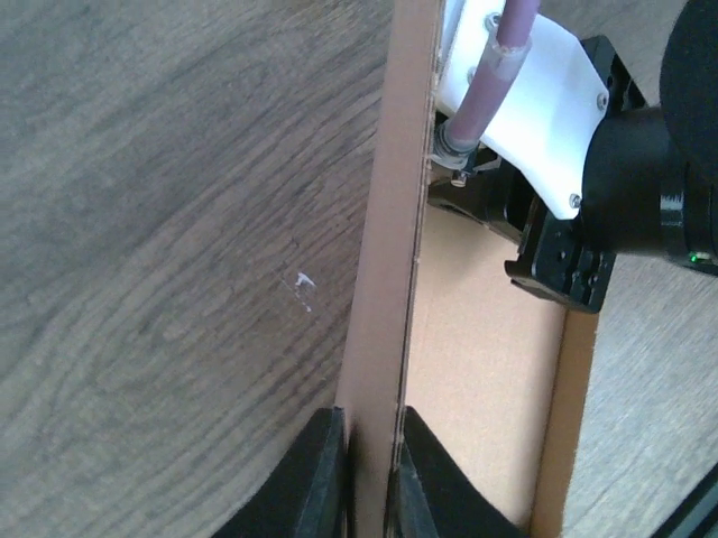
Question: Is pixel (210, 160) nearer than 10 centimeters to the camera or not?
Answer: No.

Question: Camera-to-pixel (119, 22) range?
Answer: 25.7 centimeters.

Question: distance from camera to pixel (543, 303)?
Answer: 26.8 centimeters.

